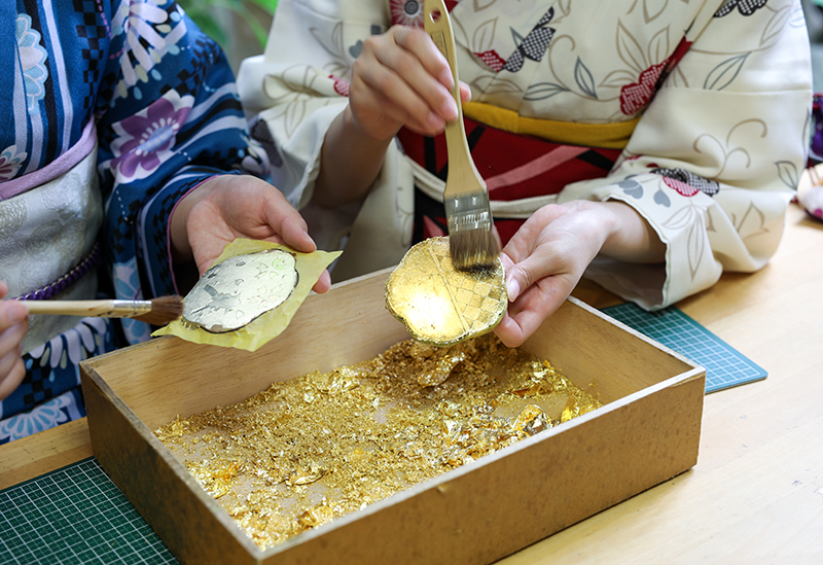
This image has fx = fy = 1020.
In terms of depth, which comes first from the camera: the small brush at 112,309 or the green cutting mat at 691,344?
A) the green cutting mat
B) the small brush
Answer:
B
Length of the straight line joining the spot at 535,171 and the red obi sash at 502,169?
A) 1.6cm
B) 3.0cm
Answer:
B
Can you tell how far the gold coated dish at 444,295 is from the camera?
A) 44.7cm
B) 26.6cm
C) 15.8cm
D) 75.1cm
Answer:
D
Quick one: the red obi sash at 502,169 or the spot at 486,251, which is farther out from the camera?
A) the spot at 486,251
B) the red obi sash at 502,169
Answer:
B
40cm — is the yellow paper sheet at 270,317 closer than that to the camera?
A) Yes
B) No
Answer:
B
